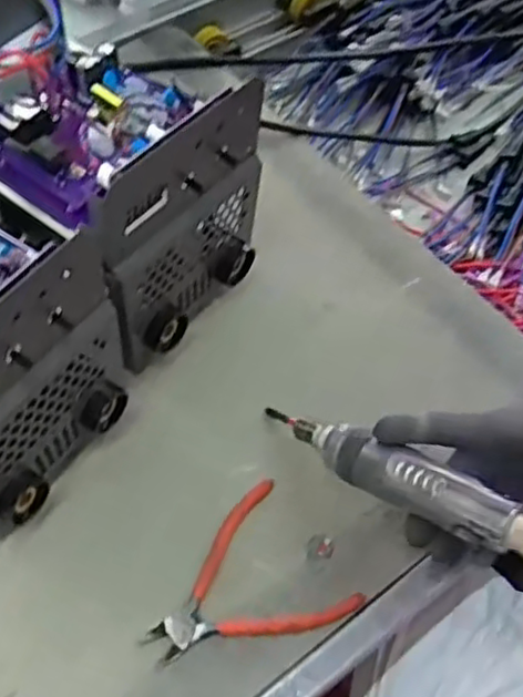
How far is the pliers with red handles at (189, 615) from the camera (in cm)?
51.7
